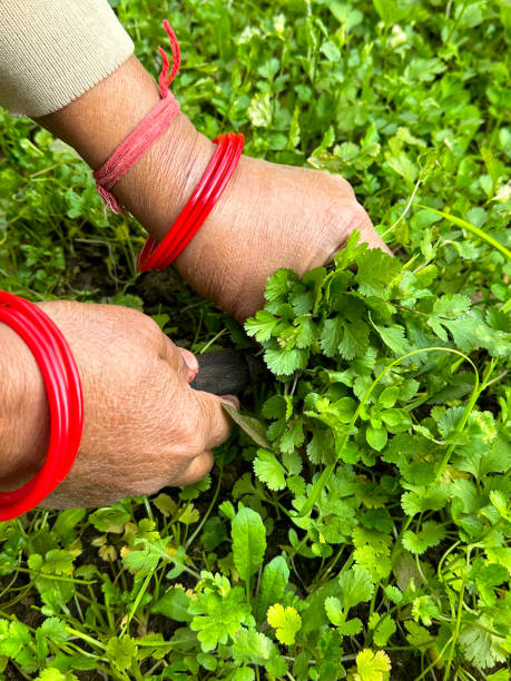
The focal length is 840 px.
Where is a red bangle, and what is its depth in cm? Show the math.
Location: (195, 205)
Opposite edges: (146, 270), (243, 136)
Apparent span = sqrt((243 - 146)^2 + (270 - 136)^2) = 165 px
Physical span ≈ 8.2 cm
Distance = focal length * physical span / apparent span = 840 * 8.2 / 165 = 41.7 cm
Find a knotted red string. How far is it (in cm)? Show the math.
Location: (143, 130)
Opposite edges: (105, 204), (178, 43)
Apparent span = sqrt((178 - 105)^2 + (204 - 43)^2) = 177 px
Physical span ≈ 8.6 cm
Distance = focal length * physical span / apparent span = 840 * 8.6 / 177 = 40.8 cm
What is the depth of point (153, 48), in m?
0.559
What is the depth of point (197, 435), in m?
0.394
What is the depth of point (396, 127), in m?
0.526
